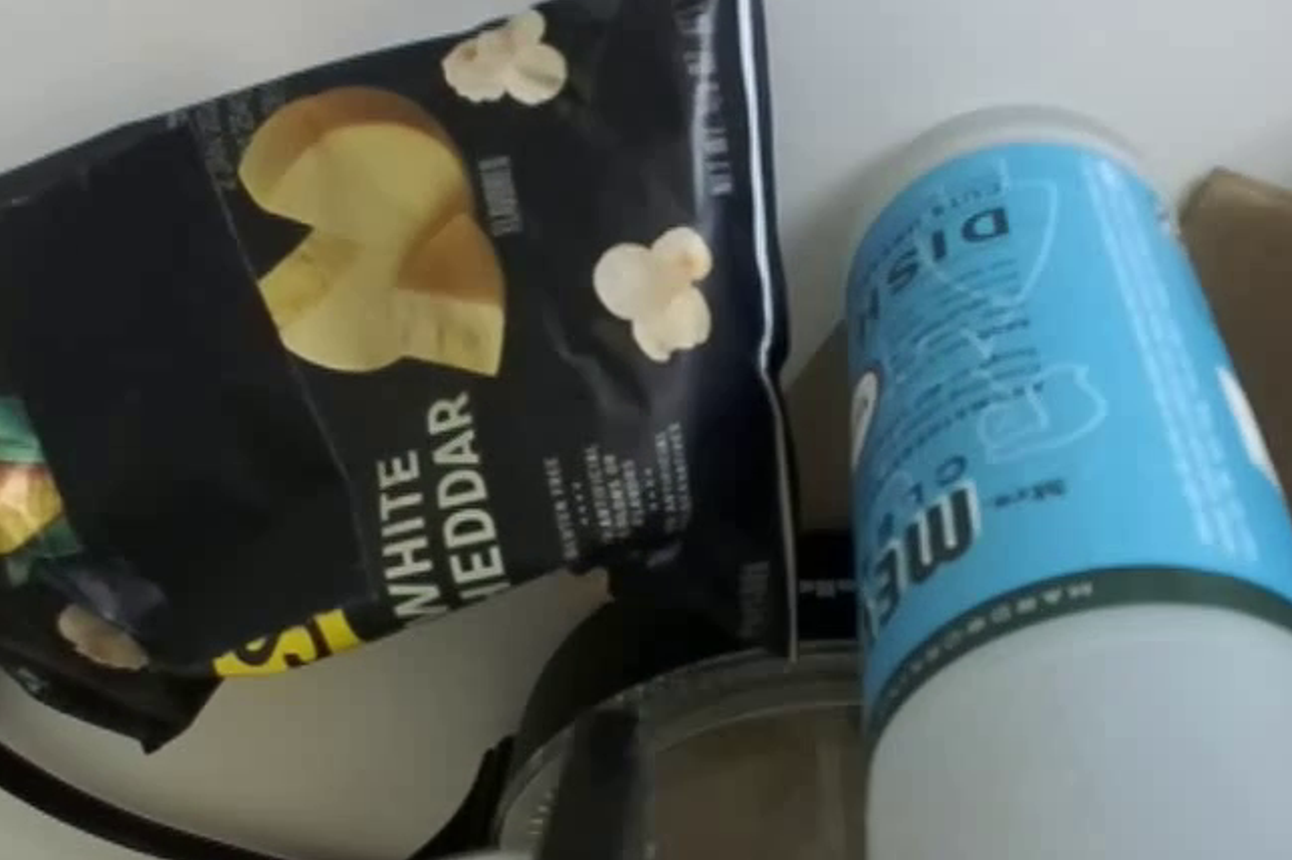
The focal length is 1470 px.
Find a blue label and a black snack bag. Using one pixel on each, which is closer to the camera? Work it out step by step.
Blue label: pixel (1067, 479), depth ≈ 19.0 cm
Black snack bag: pixel (310, 364), depth ≈ 24.5 cm
Depths: 19.0 < 24.5
Answer: blue label
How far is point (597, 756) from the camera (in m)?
0.142
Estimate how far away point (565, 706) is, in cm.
32.2
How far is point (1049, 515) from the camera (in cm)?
18.7
